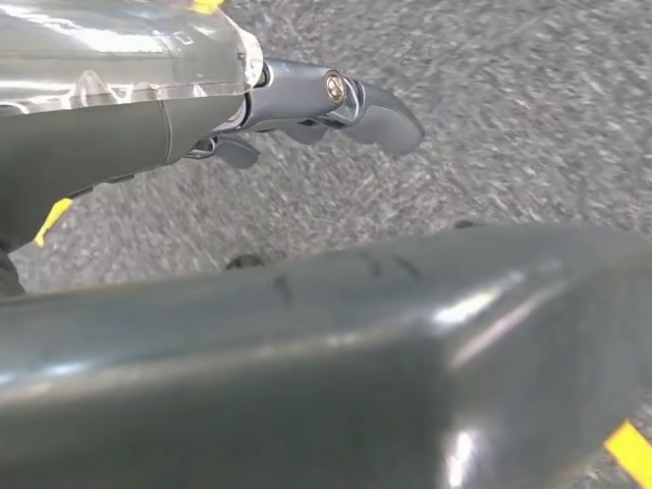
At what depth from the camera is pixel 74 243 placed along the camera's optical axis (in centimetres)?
35.0

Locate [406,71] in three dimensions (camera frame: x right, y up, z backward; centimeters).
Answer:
(4.8, 10.3, -26.2)

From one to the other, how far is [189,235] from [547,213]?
0.768ft

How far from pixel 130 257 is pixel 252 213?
0.363 ft

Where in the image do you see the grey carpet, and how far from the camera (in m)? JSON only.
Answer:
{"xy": [540, 121], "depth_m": 0.245}

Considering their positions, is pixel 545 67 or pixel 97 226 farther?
pixel 97 226

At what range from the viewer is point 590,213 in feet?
0.800

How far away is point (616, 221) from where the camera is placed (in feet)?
0.788

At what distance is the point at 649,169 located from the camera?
23.3cm

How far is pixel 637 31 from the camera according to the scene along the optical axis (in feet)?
0.750

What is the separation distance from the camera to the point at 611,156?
237mm

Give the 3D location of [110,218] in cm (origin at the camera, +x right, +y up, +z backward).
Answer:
(-16.9, 2.0, -33.7)

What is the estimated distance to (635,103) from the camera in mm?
232

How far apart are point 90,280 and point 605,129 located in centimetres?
37.0

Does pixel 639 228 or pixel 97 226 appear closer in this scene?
pixel 639 228

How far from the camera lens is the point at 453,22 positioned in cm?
25.2

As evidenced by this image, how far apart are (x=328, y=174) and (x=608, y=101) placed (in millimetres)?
159
